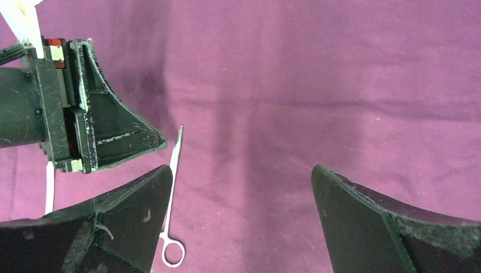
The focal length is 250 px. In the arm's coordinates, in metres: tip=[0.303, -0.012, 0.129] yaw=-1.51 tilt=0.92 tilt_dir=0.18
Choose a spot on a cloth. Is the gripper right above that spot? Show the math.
Cloth: pixel (301, 85)
Spot straight below the gripper: (260, 159)
Error right in the image ≈ 0.045 m
Error up in the image ≈ 0.080 m
Image right, in the arm's axes = (cos(yaw), sin(yaw)) = (cos(-1.51), sin(-1.51)) = (0.061, -0.998)
Image up, in the arm's axes = (-sin(yaw), cos(yaw)) = (0.998, 0.061)
Move = error right · image right + error up · image up = 0.045 · (0.061, -0.998) + 0.080 · (0.998, 0.061) = (0.083, -0.040) m
New position = tip + move = (0.303, -0.012) + (0.083, -0.040) = (0.386, -0.052) m
Length of the move = √(0.083² + (-0.040)²) = 0.092 m
Lined up (within 0.02 m)? 0.092 ≥ 0.02, so no
